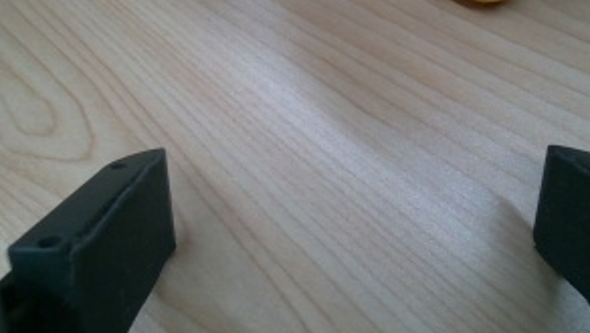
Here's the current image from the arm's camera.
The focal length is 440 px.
Prompt: Does the spot at pixel <441, 17> or the spot at pixel <154, 188> sit farther from the camera?
(A) the spot at pixel <154, 188>
(B) the spot at pixel <441, 17>
Response: (B)

Prompt: depth from camera for the spot at pixel <186, 120>
(A) 4.6 in
(B) 8.9 in
(C) 2.4 in
(D) 1.2 in
Response: (A)

Prompt: what is distance of the spot at pixel <397, 166> to the camera
(A) 4.3 in
(B) 39.8 in
(C) 9.0 in
(D) 18.9 in
Response: (A)

Prompt: How far does the camera sit from the spot at pixel <229, 43>?
(A) 8.2 in
(B) 5.0 in
Response: (B)

Prompt: Estimate the distance between the camera and the spot at pixel <449, 65>.
(A) 0.6 in
(B) 2.3 in
(C) 4.7 in
(D) 1.1 in
Response: (C)

Prompt: Please tell me the depth of the spot at pixel <508, 57> as seen from the camera.
(A) 16.1 in
(B) 8.7 in
(C) 4.8 in
Response: (C)

Prompt: Compute the norm of the vector from the spot at pixel <154, 188> to the spot at pixel <508, 57>.
(A) 2.7 in
(B) 4.0 in
(C) 1.9 in
(D) 1.3 in
Response: (B)

